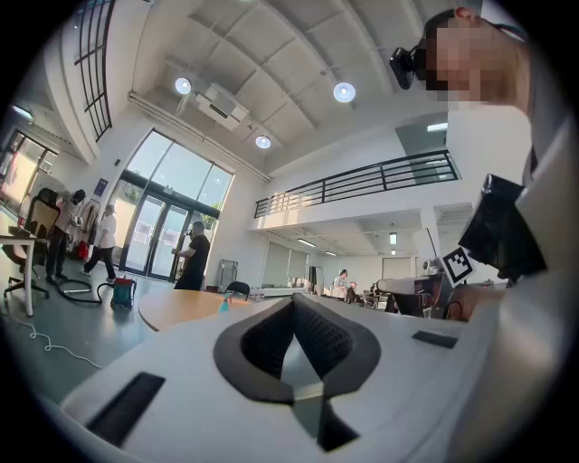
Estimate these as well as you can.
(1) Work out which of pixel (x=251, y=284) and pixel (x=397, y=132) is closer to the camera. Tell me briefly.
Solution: Between pixel (x=251, y=284) and pixel (x=397, y=132), the one that comes first in depth is pixel (x=397, y=132).
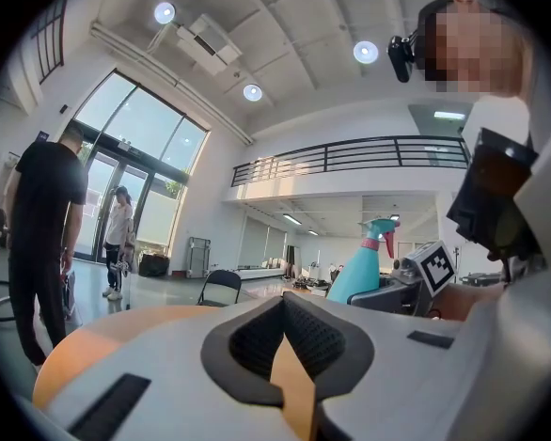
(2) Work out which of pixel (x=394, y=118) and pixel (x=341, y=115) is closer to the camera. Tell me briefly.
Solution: Between pixel (x=394, y=118) and pixel (x=341, y=115), the one that comes first in depth is pixel (x=394, y=118).
